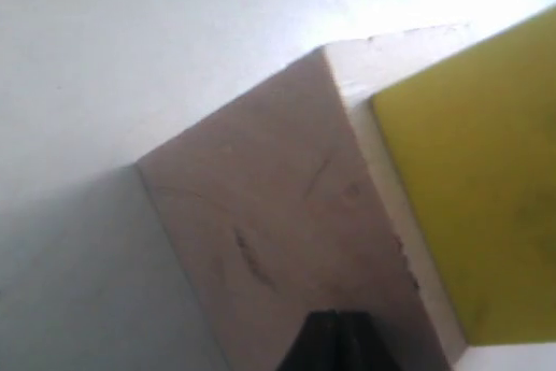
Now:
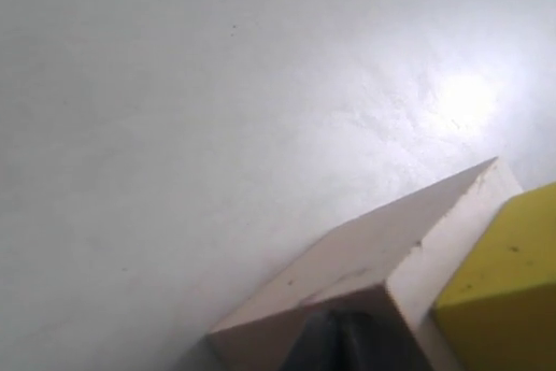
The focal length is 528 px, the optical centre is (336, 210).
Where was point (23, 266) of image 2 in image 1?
out of view
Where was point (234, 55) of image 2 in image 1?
out of view
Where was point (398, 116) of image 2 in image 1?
[372, 11]
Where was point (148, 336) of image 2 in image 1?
[82, 161]
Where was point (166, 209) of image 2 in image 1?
[110, 38]
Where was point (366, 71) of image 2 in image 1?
out of view
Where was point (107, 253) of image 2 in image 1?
[39, 67]
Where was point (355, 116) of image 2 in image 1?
out of view
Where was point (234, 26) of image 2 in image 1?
out of view
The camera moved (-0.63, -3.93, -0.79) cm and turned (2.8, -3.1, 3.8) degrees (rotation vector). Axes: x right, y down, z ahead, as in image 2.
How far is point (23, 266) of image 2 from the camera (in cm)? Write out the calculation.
In image 1: out of view, so can't triangulate
Depth ≈ 14.4 cm
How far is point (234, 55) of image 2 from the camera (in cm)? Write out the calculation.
In image 1: out of view, so can't triangulate
Depth ≈ 21.9 cm
